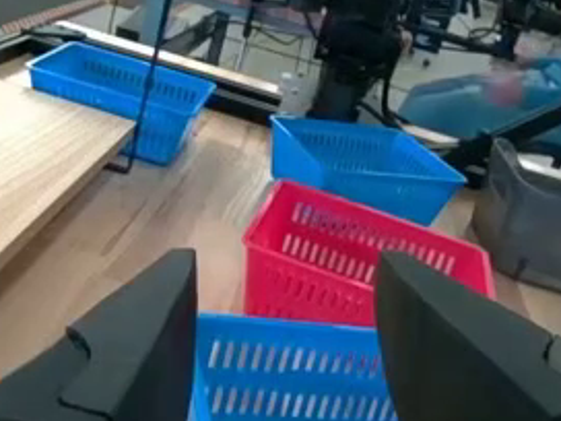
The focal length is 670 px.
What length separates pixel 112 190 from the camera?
52.3 centimetres

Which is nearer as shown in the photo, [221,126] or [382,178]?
[382,178]

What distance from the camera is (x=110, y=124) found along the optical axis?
523 mm

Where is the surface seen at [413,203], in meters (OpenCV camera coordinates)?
(0.114, -0.007, 0.589)

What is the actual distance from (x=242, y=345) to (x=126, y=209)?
0.696ft

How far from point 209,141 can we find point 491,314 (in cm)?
61.0

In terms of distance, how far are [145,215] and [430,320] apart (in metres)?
0.432

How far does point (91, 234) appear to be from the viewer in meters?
0.458

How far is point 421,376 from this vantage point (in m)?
0.089

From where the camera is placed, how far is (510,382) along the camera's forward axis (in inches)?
2.67

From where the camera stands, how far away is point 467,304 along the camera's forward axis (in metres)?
0.086

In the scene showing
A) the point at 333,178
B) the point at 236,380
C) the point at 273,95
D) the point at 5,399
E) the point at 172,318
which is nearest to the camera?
the point at 5,399

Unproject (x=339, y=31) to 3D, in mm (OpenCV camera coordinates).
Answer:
(62, -191, 710)

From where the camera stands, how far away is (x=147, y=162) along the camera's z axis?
592 millimetres

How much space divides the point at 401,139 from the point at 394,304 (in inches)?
22.66

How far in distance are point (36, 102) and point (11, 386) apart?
49.9cm

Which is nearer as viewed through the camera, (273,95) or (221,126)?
(221,126)

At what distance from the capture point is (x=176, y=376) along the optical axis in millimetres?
84

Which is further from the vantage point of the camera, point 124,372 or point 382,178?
point 382,178

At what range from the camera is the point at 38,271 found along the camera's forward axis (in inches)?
15.78

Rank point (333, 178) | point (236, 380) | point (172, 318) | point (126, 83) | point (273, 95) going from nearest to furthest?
point (172, 318) → point (236, 380) → point (333, 178) → point (126, 83) → point (273, 95)

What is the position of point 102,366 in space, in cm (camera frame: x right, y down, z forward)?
(-1.8, 1.5, 6.6)
